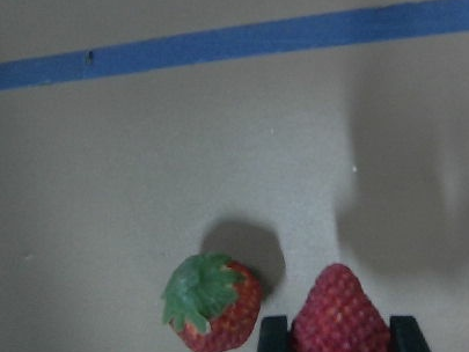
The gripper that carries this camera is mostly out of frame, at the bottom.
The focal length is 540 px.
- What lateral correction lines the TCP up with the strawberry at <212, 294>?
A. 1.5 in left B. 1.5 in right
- A.
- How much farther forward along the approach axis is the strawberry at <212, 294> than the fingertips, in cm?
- 0.9 cm
